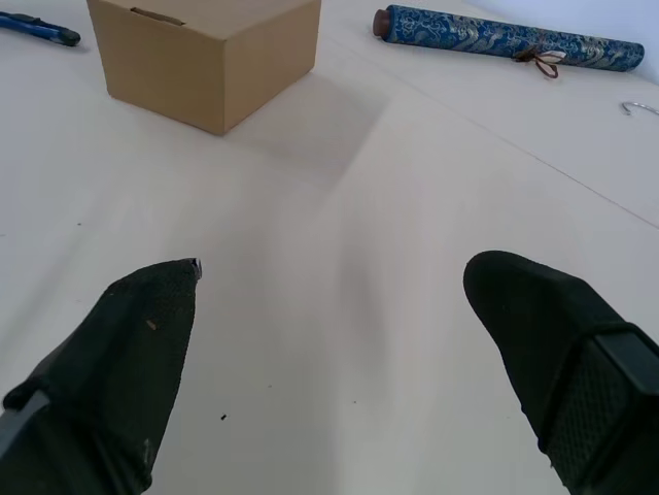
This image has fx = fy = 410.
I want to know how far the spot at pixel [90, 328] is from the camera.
Roughly 2.5 inches.
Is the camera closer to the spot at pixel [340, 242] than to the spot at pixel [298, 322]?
No.
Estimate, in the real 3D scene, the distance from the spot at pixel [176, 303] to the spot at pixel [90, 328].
Roughly 0.8 inches.
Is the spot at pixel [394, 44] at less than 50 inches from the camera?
Yes.
